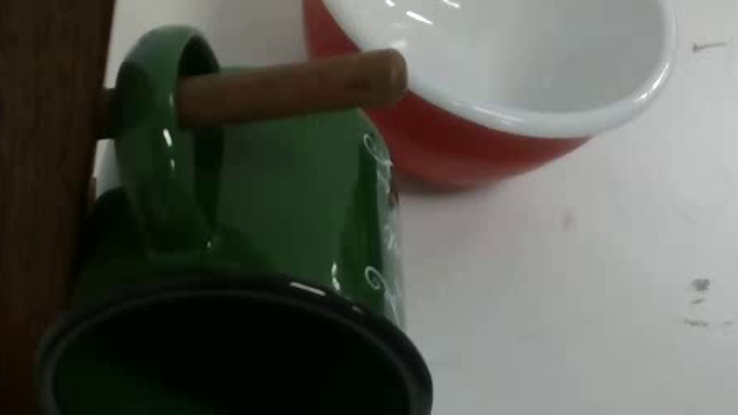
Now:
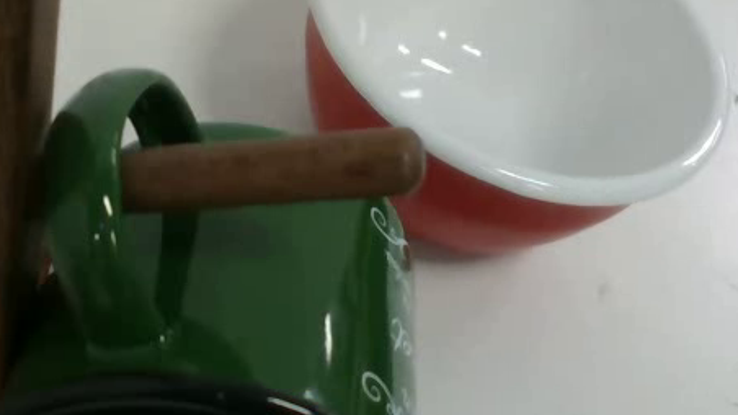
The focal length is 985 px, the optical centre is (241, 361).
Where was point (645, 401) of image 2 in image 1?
[606, 311]
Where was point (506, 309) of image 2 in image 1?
[484, 235]
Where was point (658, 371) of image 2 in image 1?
[618, 286]
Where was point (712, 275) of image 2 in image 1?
[665, 201]
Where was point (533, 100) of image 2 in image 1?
[503, 48]
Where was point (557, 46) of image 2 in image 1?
out of view
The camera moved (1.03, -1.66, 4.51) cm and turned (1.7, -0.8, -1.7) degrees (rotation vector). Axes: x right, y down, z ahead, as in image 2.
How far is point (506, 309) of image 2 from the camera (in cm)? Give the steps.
Match in image 1: (484, 235)
Lens distortion: small
With the camera's turn undone = (484, 235) rotated by (-1.7, 0.8, 1.7) degrees = (501, 272)
Disparity in y = 272 - 309 = -37 px
Pixels from centre = 272 - 361 = -89 px
Depth = (focal length * move down - pixels from centre * move ahead) / disparity = (985 * (-1.66) - (-89) * 4.51) / (-37) = (-1635.1 - (-401.39)) / (-37) = -1233.71 / (-37) = 33.3 cm
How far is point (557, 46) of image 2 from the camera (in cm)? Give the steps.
Match in image 1: out of view, so can't triangulate
Estimated depth ≈ 34.3 cm
